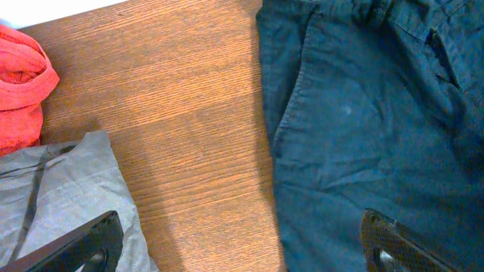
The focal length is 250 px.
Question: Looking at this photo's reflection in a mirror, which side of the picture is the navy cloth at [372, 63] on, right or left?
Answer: left

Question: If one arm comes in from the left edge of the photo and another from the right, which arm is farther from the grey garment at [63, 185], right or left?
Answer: right

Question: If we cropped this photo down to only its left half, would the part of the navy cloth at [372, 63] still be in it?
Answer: no

